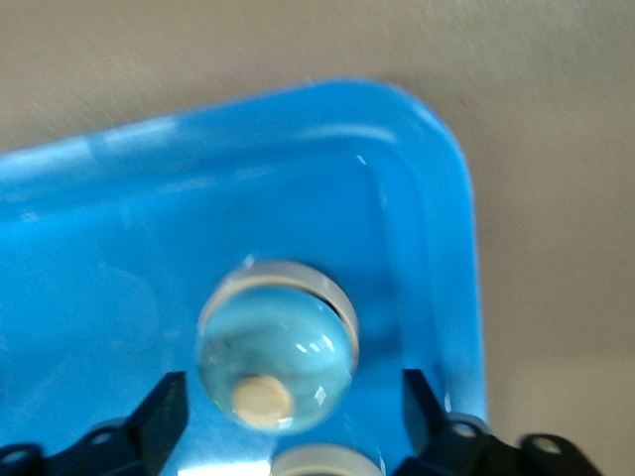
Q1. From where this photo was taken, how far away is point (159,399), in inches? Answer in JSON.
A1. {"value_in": 5.0}

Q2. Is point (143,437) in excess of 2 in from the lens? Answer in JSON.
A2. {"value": true}

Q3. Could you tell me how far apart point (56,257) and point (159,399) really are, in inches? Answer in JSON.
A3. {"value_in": 3.2}

